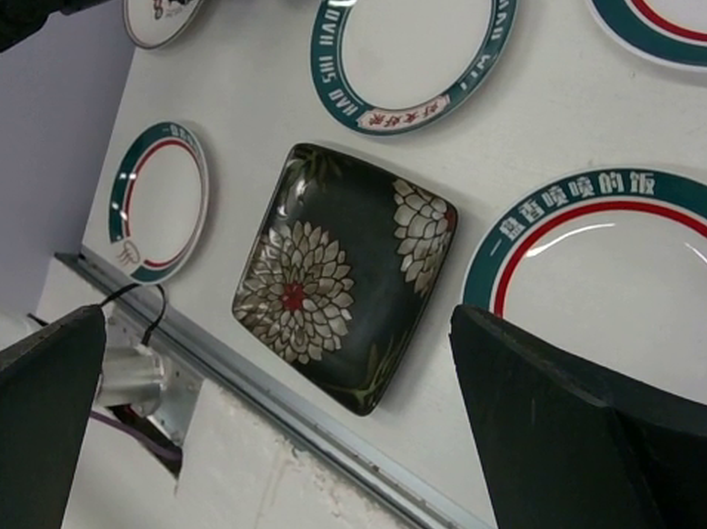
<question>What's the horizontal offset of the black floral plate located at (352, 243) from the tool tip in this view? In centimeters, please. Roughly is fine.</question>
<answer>Right: 7 centimeters.</answer>
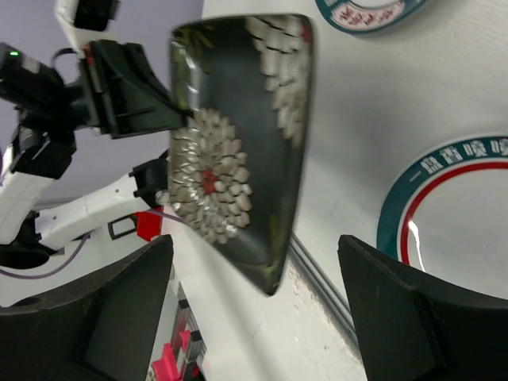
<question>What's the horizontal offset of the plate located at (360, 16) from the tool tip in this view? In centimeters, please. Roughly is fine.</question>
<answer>Right: 11 centimeters.</answer>
